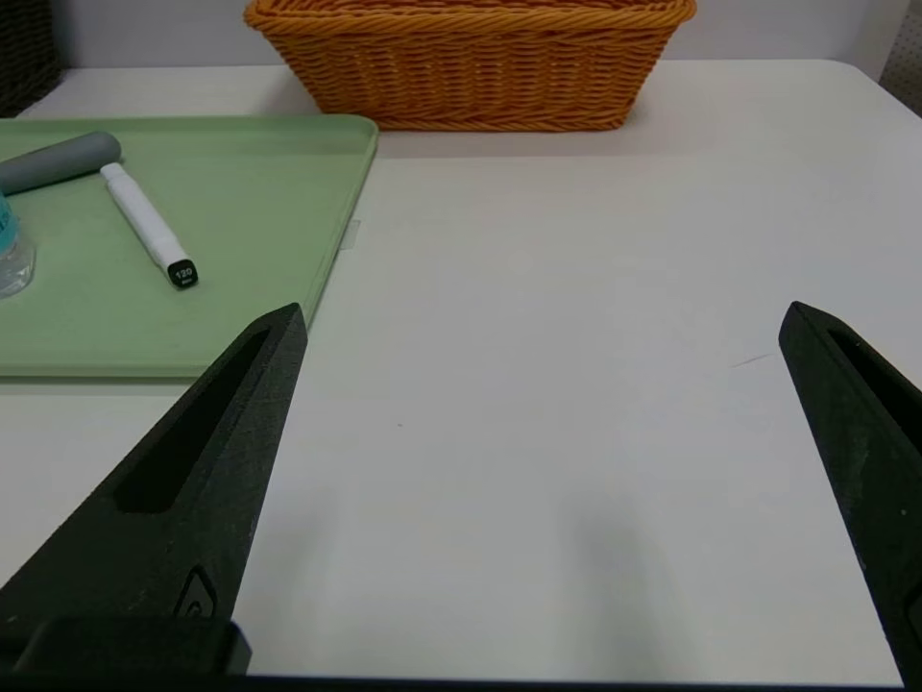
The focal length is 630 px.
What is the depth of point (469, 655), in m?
0.177
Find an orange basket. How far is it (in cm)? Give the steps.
Position in the image: (416, 63)
Edges: (289, 65), (653, 65)
Apparent span = 653 - 289 = 364 px
True span: about 24.2 cm
Depth = focal length * true span / apparent span = 630 * 24.2 / 364 = 41.9 cm
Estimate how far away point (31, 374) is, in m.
0.268
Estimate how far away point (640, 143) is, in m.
0.433
